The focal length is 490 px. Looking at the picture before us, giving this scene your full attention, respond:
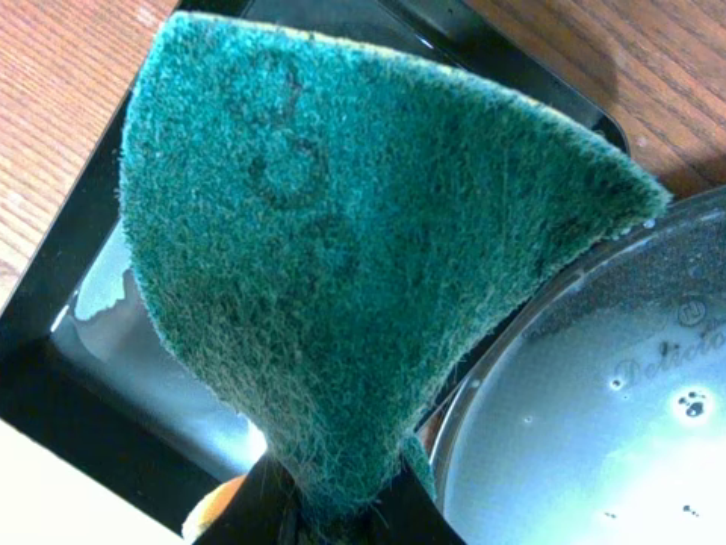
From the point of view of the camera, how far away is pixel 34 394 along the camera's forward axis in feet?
0.797

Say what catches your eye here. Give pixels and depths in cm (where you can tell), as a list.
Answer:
- small rectangular black tray (58, 380): 25.9 cm
- green sponge (344, 227)

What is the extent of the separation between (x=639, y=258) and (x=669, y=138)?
0.057 metres

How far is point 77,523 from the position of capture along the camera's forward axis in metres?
0.284

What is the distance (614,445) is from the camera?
26.4 cm

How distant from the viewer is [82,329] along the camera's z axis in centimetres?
25.7

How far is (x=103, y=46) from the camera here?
22.8cm

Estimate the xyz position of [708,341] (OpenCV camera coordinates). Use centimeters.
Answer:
(17.0, 3.4, 25.2)

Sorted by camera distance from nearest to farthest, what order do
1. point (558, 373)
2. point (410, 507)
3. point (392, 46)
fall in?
point (410, 507), point (392, 46), point (558, 373)

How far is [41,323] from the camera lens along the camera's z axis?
0.247 metres

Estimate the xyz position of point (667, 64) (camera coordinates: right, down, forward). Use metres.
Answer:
(0.138, -0.095, 0.231)

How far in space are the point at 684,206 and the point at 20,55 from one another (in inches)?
12.76

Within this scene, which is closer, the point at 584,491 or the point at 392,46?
the point at 392,46

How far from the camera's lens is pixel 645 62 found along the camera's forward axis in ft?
0.756

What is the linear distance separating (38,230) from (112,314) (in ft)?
0.191

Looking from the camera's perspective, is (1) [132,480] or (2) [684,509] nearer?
(1) [132,480]

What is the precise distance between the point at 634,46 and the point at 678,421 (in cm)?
18.6

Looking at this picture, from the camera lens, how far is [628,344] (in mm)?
251
